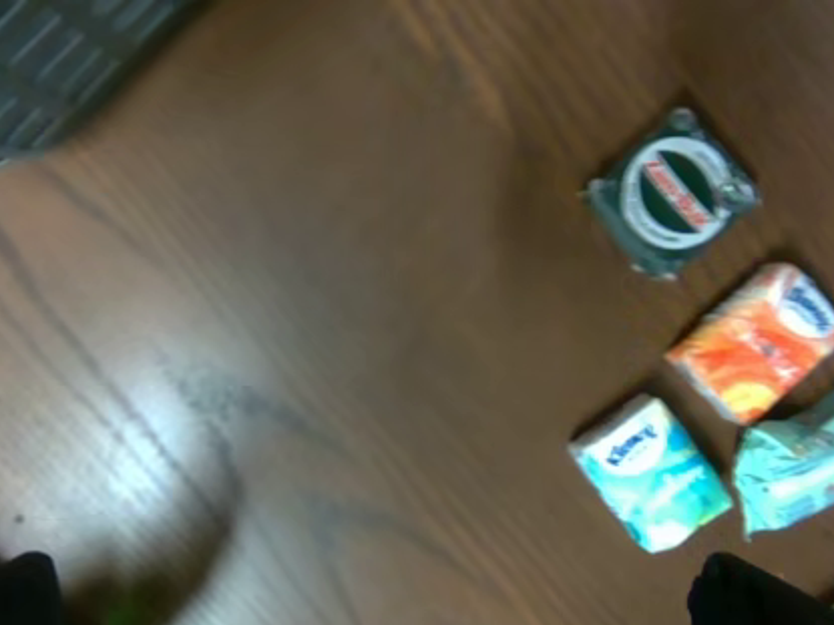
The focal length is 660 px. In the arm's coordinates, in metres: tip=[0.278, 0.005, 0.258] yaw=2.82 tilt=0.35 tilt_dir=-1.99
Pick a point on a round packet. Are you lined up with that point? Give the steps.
Round packet: at (670, 191)
Where the gripper would land: (351, 371)
Gap right in the picture ≈ 0.158 m
Gap up in the picture ≈ 0.096 m
Picture right, in the arm's axes = (cos(yaw), sin(yaw)) = (cos(2.82), sin(2.82)) = (-0.949, 0.316)
Picture up, in the arm's axes = (-sin(yaw), cos(yaw)) = (-0.316, -0.949)
Move = gap right × picture right + gap up × picture up = 0.158 × (-0.949, 0.316) + 0.096 × (-0.316, -0.949) = (-0.180, -0.041) m
Goal = tip + move = (0.278, 0.005) + (-0.180, -0.041) = (0.098, -0.036) m
Length of the move = √((-0.180)² + (-0.041)²) = 0.185 m
Lined up (within 0.02 m)? 0.185 ≥ 0.02, so no
